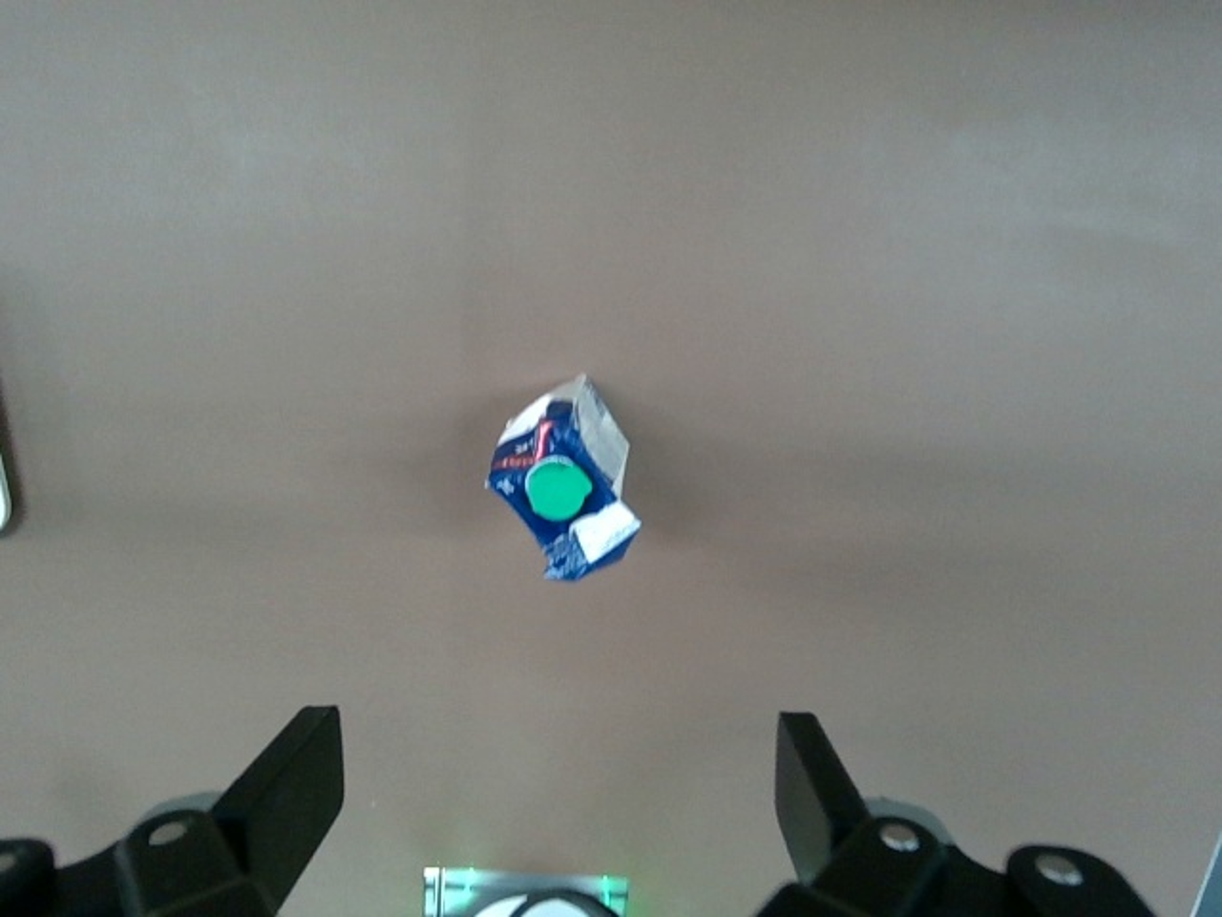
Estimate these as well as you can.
Does the width of the green cap exceed 0.05 m? Return a boolean.
=> False
